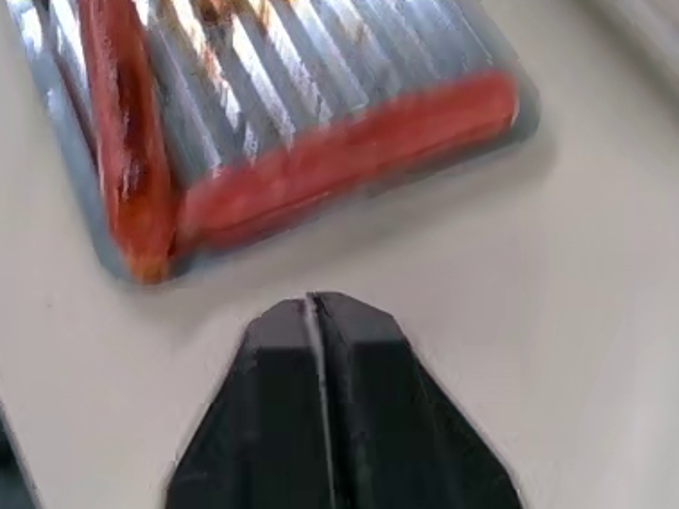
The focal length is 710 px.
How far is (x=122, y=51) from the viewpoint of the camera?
0.834 feet

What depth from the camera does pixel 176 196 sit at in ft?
0.780

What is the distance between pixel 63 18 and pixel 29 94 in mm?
33

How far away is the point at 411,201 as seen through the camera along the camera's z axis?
0.822 ft

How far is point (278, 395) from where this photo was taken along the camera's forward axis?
0.070 metres

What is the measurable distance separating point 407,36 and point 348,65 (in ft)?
0.084

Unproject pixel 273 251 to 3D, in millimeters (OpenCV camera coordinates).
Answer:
(-23, -1, 241)

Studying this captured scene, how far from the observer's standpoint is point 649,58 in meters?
0.268

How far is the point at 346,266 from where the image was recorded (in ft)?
0.784

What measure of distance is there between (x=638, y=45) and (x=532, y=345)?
0.406 feet

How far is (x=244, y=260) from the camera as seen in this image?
0.793ft

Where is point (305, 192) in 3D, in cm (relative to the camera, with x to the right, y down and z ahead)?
(-1.1, -2.0, 23.4)

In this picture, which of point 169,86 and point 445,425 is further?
point 169,86

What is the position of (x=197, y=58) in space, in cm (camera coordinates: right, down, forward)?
(-5.4, -7.5, 26.6)

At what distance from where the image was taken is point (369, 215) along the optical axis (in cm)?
24.7

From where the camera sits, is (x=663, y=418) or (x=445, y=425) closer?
(x=445, y=425)

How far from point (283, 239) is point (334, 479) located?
0.181 metres

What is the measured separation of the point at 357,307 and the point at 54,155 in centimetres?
21.6

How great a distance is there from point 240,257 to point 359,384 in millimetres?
176

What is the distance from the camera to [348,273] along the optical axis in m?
0.238

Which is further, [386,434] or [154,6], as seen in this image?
[154,6]
